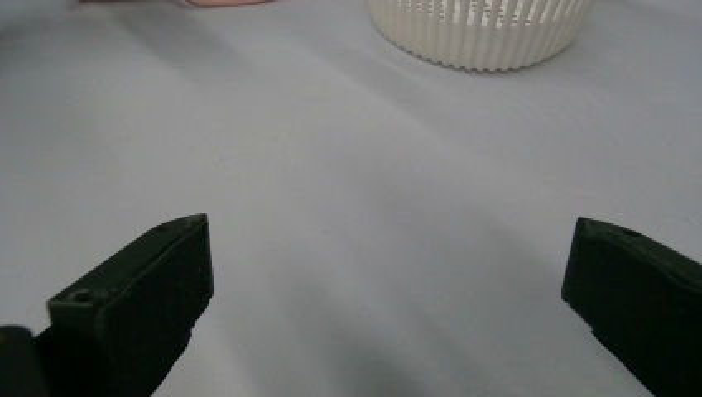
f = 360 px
(1) Looking at this photo, what's the depth of the slatted basket at column 480, row 28, in mm?
Solution: The camera is 201 mm from the slatted basket at column 480, row 28.
(2) Which is farther away in this picture, pixel column 413, row 129 or pixel column 459, row 291?
Solution: I think pixel column 413, row 129.
(3) If I'm looking through this camera, how far away is pixel column 686, row 377, in mm?
Solution: Close to 63 mm.
(4) camera to pixel column 335, row 118 distance pls
[mm]
Solution: About 214 mm from the camera.
(5) Work out which of pixel column 237, row 373 and pixel column 113, row 225 is closer to the camera.
Solution: Looks like pixel column 237, row 373.
(6) What's the distance to pixel column 371, row 283 from the camera position, in mm?
Solution: 151 mm.
